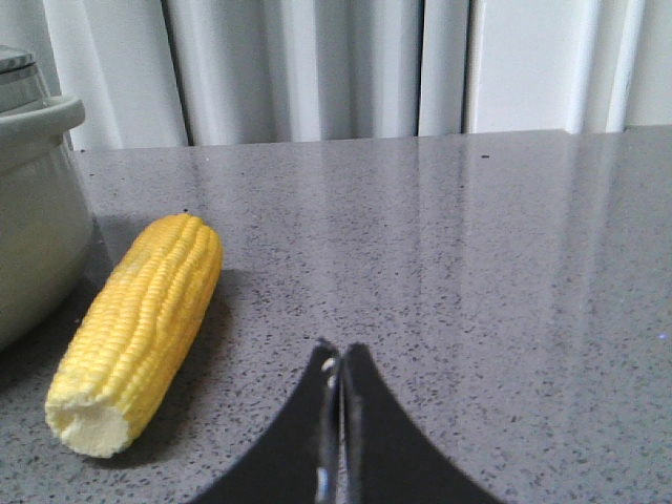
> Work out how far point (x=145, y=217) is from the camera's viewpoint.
That's 0.448 m.
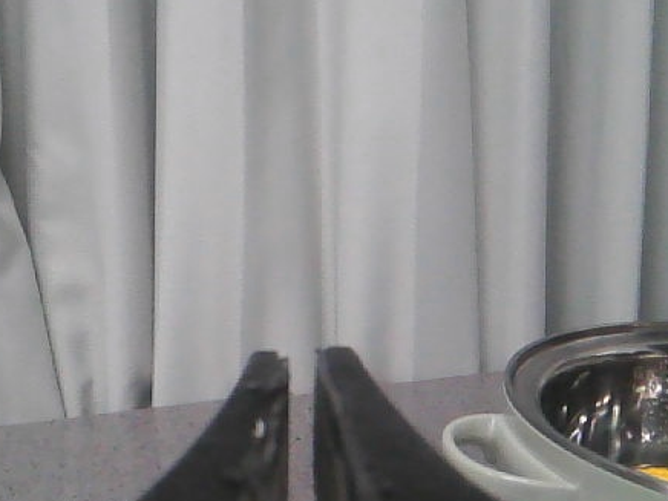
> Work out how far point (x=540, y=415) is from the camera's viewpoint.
That's 0.356 m.
